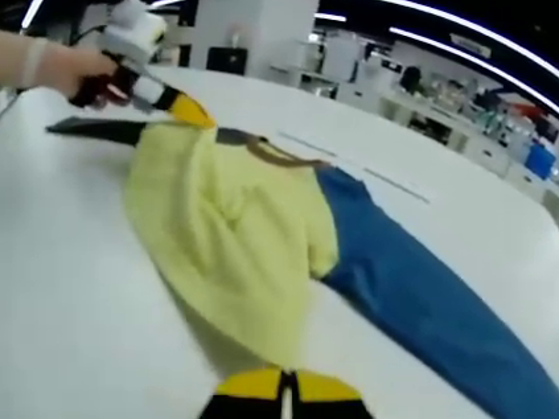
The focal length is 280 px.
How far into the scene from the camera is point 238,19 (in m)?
2.430

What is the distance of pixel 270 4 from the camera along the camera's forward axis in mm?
2324

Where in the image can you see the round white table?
(33,296)

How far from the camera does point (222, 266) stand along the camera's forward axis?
19.0 centimetres

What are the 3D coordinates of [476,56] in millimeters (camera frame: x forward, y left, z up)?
(4088, -4042, 3359)

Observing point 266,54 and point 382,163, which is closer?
point 382,163

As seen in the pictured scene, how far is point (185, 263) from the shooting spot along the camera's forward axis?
0.193m

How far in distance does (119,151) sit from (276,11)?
2.946 meters

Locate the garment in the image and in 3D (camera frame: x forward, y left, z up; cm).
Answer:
(231, 229), at (22.6, 3.9, -1.6)

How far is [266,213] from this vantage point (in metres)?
0.253

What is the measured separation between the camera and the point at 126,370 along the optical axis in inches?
4.58

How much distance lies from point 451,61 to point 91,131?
6462mm

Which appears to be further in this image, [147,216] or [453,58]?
[453,58]

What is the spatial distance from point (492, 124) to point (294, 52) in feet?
13.541

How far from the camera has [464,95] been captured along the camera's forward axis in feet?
14.824

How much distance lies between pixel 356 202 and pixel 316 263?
5.17 inches

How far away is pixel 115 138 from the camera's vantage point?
1.251 feet

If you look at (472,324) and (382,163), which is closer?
(472,324)

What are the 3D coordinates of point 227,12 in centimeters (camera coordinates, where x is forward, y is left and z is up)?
(245.4, 56.2, 217.5)
